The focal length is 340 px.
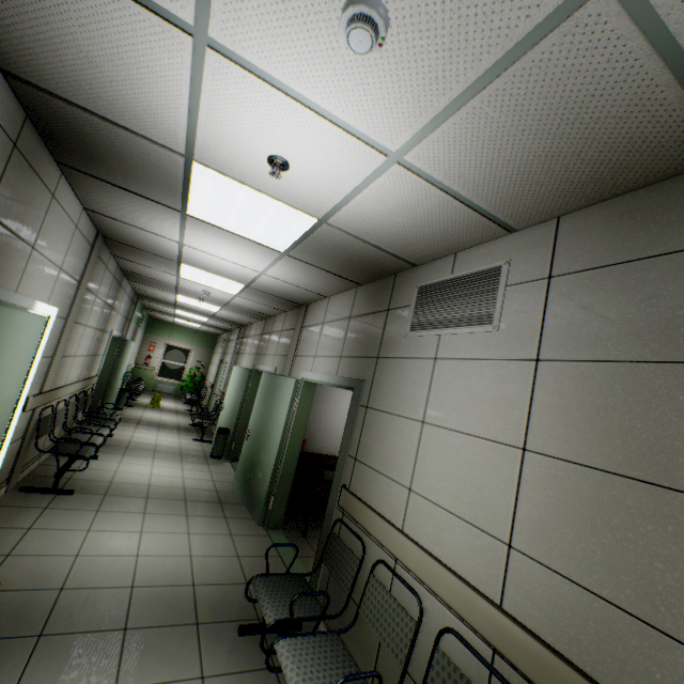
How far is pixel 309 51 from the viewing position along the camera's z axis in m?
1.36

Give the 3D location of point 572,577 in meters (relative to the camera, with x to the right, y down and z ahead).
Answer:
(0.99, 1.02, 1.47)

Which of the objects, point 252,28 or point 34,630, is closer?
point 252,28

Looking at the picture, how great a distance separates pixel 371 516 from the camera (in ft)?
8.82

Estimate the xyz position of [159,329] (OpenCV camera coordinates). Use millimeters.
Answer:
(-8234, -555, 15453)

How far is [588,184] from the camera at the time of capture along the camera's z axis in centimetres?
169

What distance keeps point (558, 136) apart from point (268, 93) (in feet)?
4.30

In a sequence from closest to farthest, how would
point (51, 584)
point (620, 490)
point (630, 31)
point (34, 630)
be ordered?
point (630, 31), point (620, 490), point (34, 630), point (51, 584)

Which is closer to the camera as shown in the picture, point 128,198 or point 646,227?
point 646,227

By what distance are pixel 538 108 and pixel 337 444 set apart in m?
5.37

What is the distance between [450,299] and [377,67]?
1637 millimetres

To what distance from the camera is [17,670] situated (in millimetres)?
2016

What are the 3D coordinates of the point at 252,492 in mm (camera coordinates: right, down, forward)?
(-1322, 2224, 5066)

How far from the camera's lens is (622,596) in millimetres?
1317

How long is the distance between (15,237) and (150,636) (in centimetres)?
311

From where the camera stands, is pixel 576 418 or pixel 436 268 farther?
pixel 436 268

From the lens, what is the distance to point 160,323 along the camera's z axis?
15484 mm

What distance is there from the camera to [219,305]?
7.75m

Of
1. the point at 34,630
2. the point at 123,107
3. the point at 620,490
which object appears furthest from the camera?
the point at 34,630

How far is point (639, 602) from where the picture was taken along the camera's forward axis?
1.27 meters

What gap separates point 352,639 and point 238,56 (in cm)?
367

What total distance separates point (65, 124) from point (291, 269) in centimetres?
227

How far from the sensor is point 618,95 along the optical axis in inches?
49.1
